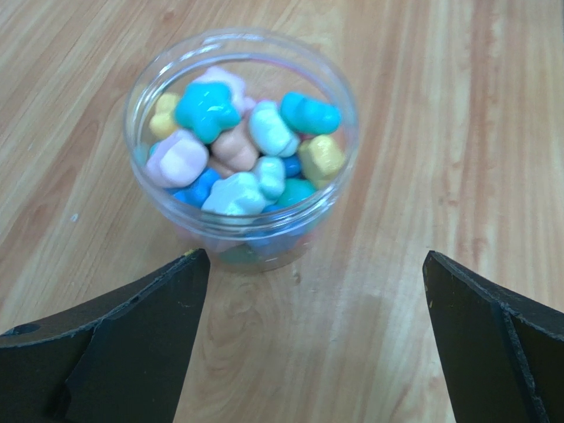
<question>Distance of the surface at [87, 168] from the lens?</question>
<answer>19.3 centimeters</answer>
<question>camera to the surface at [541, 392] distance pls</question>
<answer>6.7 centimeters</answer>
<question>I'd like the distance from the camera to the surface at [254, 17].</question>
<answer>24.1 centimeters</answer>
<question>I want to know how far the candies located at [237, 154] is from the surface at [541, 392].</question>
<answer>11.6 centimeters</answer>
<question>Depth of the candies located at [237, 154] from the viewer?</question>
<answer>14.5 centimeters</answer>
